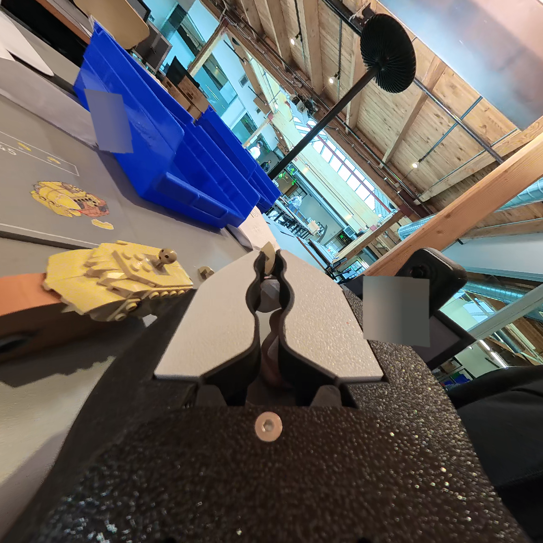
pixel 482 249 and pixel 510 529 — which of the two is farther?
pixel 482 249

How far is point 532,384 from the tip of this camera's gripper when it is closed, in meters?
0.31

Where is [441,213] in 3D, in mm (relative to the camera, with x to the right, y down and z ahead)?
(1098, -375, 1470)

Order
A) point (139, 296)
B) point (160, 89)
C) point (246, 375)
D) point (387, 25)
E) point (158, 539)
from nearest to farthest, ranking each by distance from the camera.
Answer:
point (158, 539), point (246, 375), point (139, 296), point (160, 89), point (387, 25)

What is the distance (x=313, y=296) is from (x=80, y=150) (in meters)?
0.34

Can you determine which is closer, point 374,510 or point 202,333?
point 374,510

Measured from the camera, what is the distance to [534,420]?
191 mm

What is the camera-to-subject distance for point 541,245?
2737mm

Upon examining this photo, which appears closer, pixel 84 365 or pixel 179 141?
pixel 84 365

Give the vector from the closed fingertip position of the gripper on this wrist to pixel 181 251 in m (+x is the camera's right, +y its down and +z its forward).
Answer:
(-0.113, -0.015, 0.146)

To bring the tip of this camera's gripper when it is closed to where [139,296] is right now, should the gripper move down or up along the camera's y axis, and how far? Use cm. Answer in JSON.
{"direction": "down", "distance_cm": 2.4}

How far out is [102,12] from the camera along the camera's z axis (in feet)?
4.29

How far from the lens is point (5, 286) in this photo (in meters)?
0.09

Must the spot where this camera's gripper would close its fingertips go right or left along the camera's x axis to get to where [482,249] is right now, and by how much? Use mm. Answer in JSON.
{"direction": "right", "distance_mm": 3340}

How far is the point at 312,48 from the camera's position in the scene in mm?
4309

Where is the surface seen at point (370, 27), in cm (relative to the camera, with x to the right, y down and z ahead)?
(53.8, -133.4, 124.3)

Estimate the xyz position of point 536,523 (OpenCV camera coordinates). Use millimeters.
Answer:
(160, 153, 138)

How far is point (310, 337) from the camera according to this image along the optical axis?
74 millimetres

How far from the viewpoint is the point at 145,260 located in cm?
13.0

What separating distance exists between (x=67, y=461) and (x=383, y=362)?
0.08 m

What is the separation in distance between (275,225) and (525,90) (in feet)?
6.19

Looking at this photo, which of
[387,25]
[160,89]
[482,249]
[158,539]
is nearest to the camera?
[158,539]

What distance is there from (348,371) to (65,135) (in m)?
0.38

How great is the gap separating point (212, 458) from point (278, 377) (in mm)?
184

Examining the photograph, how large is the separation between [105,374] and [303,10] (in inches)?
218.04

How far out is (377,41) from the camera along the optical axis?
1.25 m

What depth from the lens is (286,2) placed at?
13.772 ft
